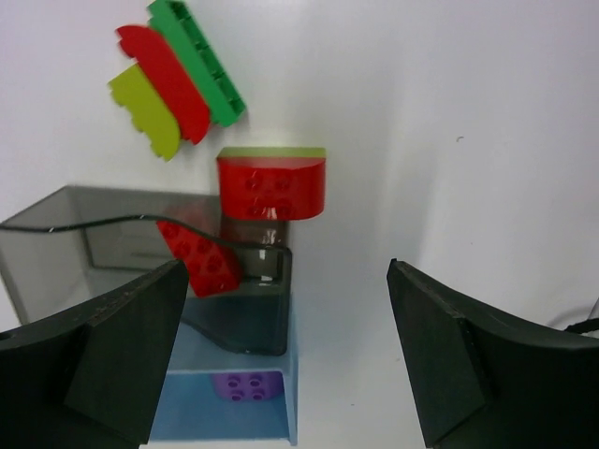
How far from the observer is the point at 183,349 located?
0.24 meters

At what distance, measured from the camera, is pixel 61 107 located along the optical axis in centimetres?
22.0

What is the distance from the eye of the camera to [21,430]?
0.219 ft

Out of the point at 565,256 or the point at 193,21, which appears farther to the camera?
the point at 565,256

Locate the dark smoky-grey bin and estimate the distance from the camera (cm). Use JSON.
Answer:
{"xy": [112, 245], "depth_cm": 26.6}

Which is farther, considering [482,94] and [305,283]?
[305,283]

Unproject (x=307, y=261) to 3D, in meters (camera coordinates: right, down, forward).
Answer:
(0.003, 0.027, 0.269)

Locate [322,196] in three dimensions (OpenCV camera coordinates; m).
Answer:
(0.011, -0.016, 0.215)

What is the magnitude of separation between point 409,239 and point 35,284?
0.792 ft

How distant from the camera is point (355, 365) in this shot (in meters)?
0.32

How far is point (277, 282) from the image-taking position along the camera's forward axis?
274 mm

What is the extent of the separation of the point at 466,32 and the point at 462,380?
0.19 m

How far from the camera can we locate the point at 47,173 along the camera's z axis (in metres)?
0.24

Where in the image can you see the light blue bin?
(281, 412)

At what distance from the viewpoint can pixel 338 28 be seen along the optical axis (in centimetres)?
19.7

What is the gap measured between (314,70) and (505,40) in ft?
0.34

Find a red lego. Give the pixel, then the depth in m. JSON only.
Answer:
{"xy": [199, 259], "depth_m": 0.242}

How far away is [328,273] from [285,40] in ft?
0.52

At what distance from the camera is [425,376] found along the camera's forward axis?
0.356 feet

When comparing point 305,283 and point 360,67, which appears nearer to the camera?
point 360,67

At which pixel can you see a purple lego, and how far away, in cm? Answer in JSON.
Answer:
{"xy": [248, 385], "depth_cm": 27.2}
